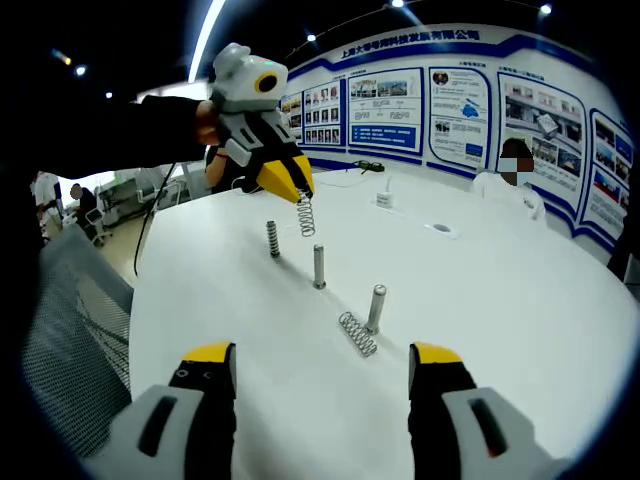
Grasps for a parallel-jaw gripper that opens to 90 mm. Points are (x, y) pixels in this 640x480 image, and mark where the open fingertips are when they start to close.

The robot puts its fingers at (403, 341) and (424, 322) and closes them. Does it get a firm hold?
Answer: No

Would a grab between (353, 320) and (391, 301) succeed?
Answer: Yes

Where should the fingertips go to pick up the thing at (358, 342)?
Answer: [[359, 317], [386, 304]]

